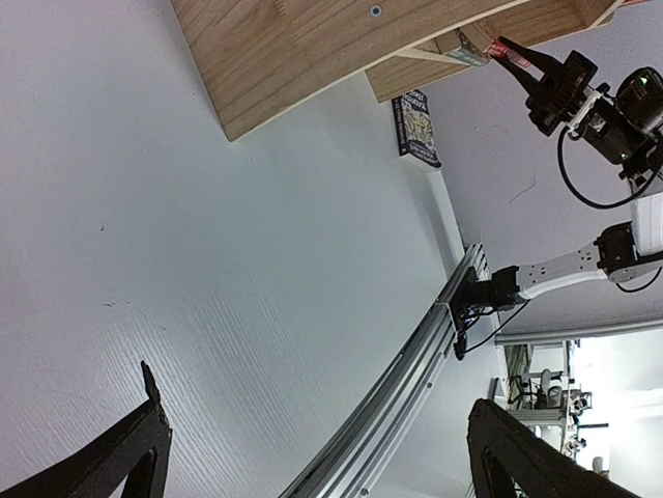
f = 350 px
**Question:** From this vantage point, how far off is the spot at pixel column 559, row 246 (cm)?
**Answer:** Looks like 77.3 cm.

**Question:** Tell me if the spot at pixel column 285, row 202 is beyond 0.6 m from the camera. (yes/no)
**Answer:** no

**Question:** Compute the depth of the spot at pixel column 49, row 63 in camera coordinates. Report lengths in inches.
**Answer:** About 8.6 in.

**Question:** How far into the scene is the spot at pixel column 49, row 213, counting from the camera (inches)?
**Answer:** Its depth is about 8.6 in.

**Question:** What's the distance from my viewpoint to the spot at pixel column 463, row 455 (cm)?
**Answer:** Close to 70.8 cm.

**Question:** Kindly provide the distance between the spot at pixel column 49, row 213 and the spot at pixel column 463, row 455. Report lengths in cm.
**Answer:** About 91.6 cm apart.

